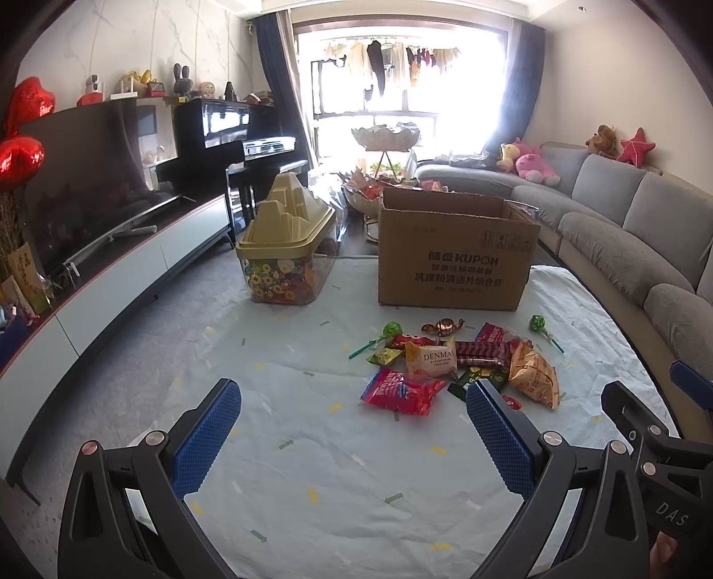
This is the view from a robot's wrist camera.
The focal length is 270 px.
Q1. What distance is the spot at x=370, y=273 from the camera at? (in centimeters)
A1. 50.3 centimeters

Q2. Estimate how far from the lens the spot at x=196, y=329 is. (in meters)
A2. 1.048 meters

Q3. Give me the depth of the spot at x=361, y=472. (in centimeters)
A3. 20.8 centimeters

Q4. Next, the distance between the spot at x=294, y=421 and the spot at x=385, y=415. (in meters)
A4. 0.092 meters

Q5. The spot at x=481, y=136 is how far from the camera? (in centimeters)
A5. 318.2 centimeters

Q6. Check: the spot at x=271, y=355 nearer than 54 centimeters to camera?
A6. Yes

